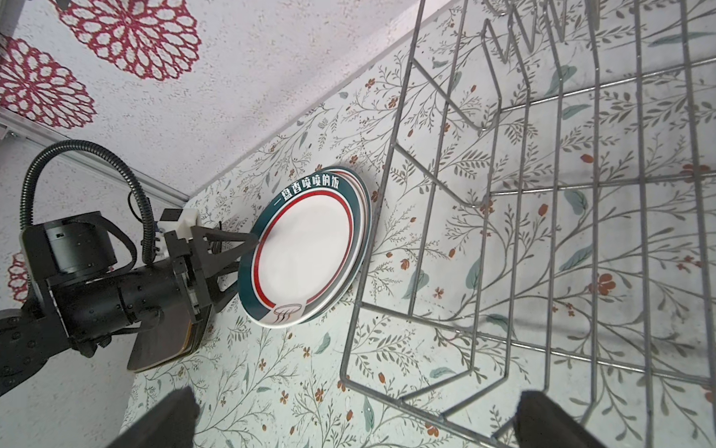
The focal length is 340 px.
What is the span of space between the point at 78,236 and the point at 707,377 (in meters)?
0.507

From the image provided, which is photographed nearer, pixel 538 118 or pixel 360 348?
pixel 538 118

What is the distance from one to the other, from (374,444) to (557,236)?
0.230 meters

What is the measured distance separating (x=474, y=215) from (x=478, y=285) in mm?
66

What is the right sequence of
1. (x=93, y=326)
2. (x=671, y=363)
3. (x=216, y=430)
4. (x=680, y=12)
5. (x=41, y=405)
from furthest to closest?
(x=41, y=405) → (x=216, y=430) → (x=93, y=326) → (x=680, y=12) → (x=671, y=363)

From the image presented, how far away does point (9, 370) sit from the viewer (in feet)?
0.959

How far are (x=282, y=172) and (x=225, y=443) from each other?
15.10 inches

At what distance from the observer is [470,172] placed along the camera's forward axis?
33.9cm

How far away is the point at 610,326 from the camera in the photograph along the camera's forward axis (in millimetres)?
224

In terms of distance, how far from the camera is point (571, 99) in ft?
0.976

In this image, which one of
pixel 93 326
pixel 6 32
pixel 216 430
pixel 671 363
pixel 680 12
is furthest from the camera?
pixel 6 32

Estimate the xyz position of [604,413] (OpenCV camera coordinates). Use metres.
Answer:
(0.155, 0.112, 0.211)

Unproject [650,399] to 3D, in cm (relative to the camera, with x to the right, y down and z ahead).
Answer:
(15.9, 8.9, 18.2)

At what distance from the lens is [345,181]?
42.3 centimetres

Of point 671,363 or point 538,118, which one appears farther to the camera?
point 538,118

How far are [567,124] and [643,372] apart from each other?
192 mm

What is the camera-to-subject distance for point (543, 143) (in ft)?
0.981

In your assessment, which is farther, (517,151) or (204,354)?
(204,354)

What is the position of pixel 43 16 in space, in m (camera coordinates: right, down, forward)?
(-0.489, -0.303, 0.516)

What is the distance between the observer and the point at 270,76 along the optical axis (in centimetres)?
60.8

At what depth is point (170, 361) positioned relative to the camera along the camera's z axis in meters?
0.527

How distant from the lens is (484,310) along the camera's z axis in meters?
0.281

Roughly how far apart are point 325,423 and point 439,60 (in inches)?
16.62
